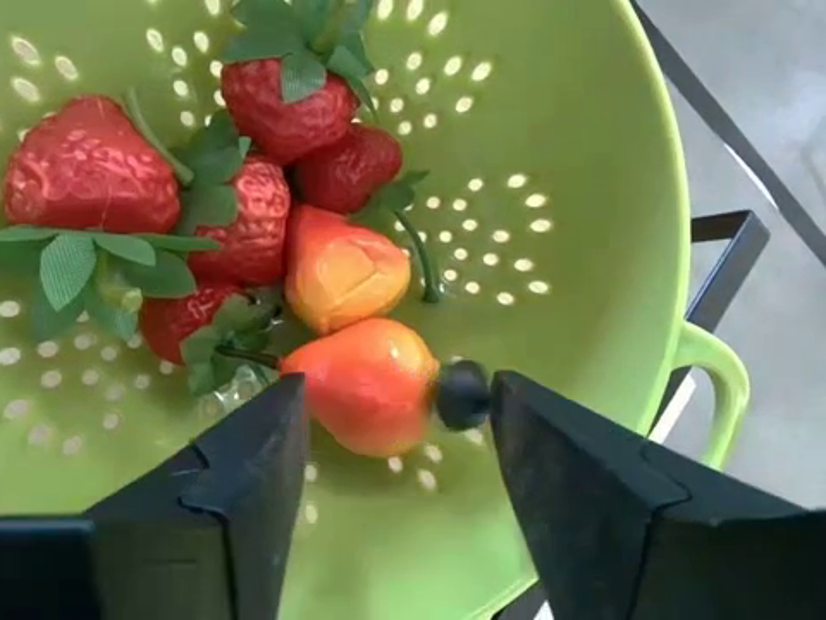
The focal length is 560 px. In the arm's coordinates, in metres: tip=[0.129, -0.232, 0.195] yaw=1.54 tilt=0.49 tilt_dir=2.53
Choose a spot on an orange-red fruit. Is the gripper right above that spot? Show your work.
Orange-red fruit: pixel (362, 383)
Going straight down, the gripper lands at: (390, 396)
Gap right in the image ~ -0.006 m
Gap up in the image ~ 0.003 m
Image right, in the arm's axes = (cos(yaw), sin(yaw)) = (cos(1.54), sin(1.54)) = (0.031, 1.000)
Image up, in the arm's axes = (-sin(yaw), cos(yaw)) = (-1.000, 0.031)
Move = gap right * image right + gap up * image up = -0.006 * (0.031, 1.000) + 0.003 * (-1.000, 0.031) = (-0.003, -0.006) m
New position = tip + move = (0.129, -0.232) + (-0.003, -0.006) = (0.126, -0.238) m
Distance to move = sqrt((-0.003)**2 + (-0.006)**2) = 0.007 m
Lined up (within 0.02 m)? 0.007 < 0.02, so yes
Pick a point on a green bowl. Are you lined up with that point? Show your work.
Green bowl: pixel (587, 259)
Going straight down, the gripper lands at: (390, 396)
Gap right in the image ~ 0.048 m
Gap up in the image ~ 0.031 m
Image right, in the arm's axes = (cos(yaw), sin(yaw)) = (cos(1.54), sin(1.54)) = (0.031, 1.000)
Image up, in the arm's axes = (-sin(yaw), cos(yaw)) = (-1.000, 0.031)
Move = gap right * image right + gap up * image up = 0.048 * (0.031, 1.000) + 0.031 * (-1.000, 0.031) = (-0.030, 0.049) m
New position = tip + move = (0.129, -0.232) + (-0.030, 0.049) = (0.099, -0.183) m
Distance to move = sqrt((-0.030)**2 + 0.049**2) = 0.057 m
Lined up (within 0.02 m)? 0.057 >= 0.02, so no
